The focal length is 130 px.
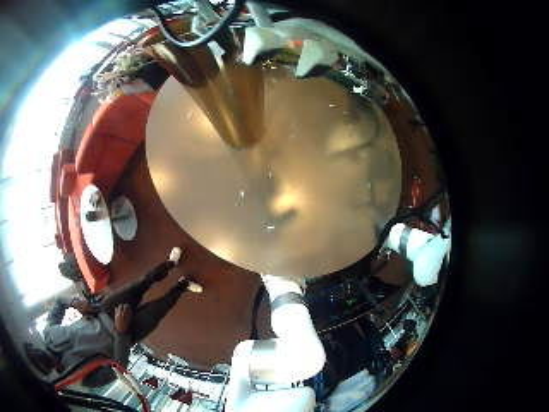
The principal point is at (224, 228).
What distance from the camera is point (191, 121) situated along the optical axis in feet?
0.959

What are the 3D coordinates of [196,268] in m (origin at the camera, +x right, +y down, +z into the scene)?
(-0.293, 0.445, 1.374)

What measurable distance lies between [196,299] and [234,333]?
750 millimetres

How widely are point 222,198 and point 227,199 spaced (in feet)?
0.047

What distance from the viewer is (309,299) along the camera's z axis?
400 millimetres

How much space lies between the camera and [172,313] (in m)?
1.637

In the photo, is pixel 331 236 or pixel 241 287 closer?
pixel 331 236

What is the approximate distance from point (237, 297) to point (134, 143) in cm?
205.5

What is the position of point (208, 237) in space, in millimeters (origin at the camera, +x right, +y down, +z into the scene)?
(-41, 26, 359)

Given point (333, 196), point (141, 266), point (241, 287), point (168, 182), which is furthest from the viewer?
point (141, 266)

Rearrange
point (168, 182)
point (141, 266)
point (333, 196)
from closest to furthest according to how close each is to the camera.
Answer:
point (333, 196)
point (168, 182)
point (141, 266)

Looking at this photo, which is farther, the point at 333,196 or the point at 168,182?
the point at 168,182

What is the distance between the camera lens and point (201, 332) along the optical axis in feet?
5.205

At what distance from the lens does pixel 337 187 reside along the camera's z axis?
242 mm

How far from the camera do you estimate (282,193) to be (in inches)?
11.16

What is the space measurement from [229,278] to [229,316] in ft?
1.900

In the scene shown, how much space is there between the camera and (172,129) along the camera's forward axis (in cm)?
31.0

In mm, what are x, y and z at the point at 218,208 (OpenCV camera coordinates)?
(-11, -53, 331)

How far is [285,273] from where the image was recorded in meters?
0.327

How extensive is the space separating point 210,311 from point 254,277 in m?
0.774

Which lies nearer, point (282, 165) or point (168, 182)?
point (282, 165)

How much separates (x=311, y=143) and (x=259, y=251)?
0.308 m

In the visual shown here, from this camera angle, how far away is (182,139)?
1.020 feet
